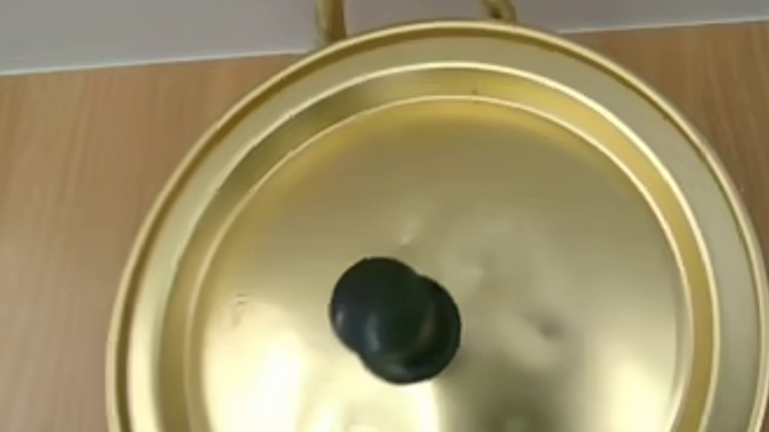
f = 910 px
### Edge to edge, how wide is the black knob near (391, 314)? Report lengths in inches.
1.3 inches

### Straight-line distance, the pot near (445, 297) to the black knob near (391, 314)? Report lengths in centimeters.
2.0 centimeters

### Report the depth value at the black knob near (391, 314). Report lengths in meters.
0.202 meters

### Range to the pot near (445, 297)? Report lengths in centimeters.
21.7 centimeters

